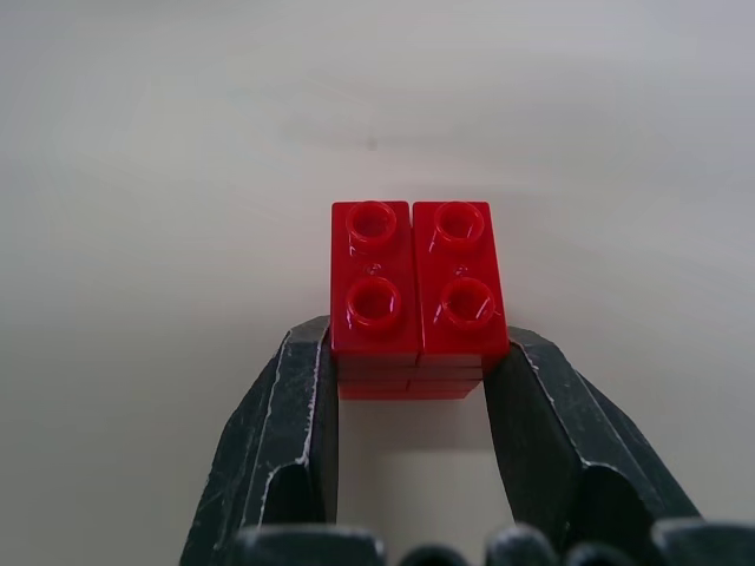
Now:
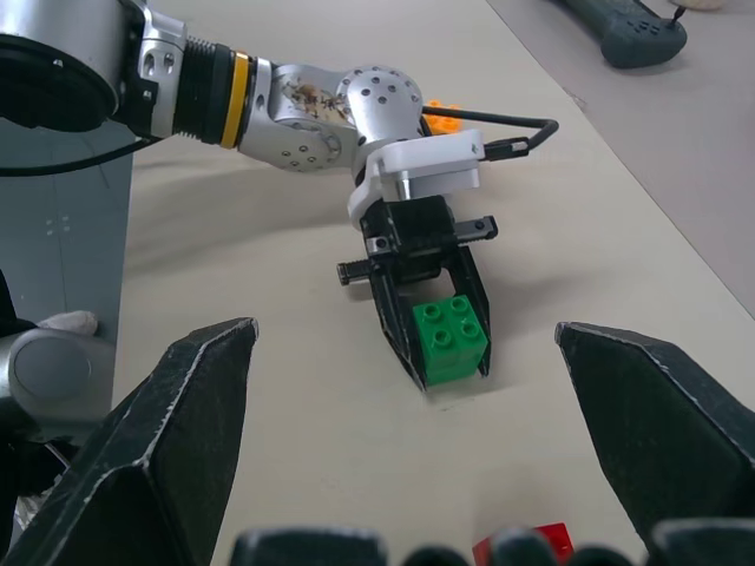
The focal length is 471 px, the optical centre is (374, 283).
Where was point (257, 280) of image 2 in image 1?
out of view
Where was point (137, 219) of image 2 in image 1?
out of view
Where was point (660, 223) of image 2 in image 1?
out of view
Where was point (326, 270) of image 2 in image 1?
out of view
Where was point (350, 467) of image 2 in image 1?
[170, 169]
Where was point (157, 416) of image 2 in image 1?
on the gripper
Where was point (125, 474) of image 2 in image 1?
on the gripper
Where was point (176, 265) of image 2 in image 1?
out of view
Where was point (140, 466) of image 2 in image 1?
on the gripper
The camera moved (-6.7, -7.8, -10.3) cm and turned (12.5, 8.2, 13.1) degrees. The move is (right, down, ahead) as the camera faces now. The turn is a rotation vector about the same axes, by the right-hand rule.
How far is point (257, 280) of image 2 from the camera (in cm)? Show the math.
Match in image 1: out of view, so can't triangulate
Depth by eye ~ 29.2 cm
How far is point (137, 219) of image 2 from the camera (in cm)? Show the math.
Match in image 1: out of view, so can't triangulate
Depth by eye ~ 31.5 cm
